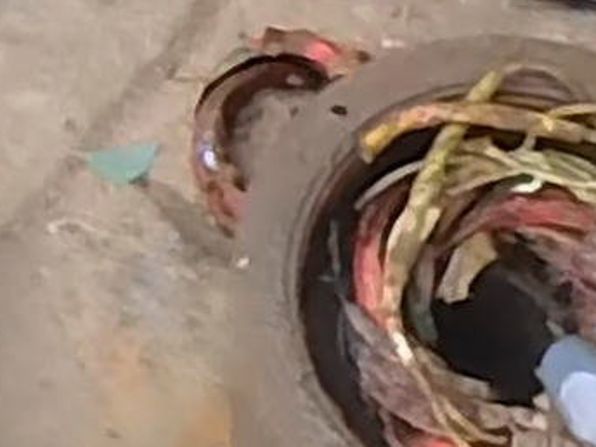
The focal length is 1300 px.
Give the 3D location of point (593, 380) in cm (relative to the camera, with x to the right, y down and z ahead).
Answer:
(7.8, 4.1, 35.3)

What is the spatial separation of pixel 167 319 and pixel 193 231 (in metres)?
0.044

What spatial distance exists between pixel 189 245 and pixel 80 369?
0.247ft

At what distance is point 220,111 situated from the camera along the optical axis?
1.890 feet

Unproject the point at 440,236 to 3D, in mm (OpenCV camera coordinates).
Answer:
(44, 4, 404)

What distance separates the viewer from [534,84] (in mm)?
403

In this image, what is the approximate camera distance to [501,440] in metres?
0.379

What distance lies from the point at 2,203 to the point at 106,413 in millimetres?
111

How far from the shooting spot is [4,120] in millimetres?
605

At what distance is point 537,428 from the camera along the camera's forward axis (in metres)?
0.375

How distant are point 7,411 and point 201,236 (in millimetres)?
116

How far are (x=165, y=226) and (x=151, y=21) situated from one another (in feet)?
0.355

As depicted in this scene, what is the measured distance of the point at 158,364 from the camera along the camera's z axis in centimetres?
56.9

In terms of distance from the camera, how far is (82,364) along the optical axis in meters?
0.566

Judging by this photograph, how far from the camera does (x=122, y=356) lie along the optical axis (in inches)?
22.37

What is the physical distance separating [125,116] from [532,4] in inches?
8.17

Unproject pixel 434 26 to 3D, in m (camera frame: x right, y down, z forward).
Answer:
(0.067, -0.097, 0.639)

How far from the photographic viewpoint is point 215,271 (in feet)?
1.924
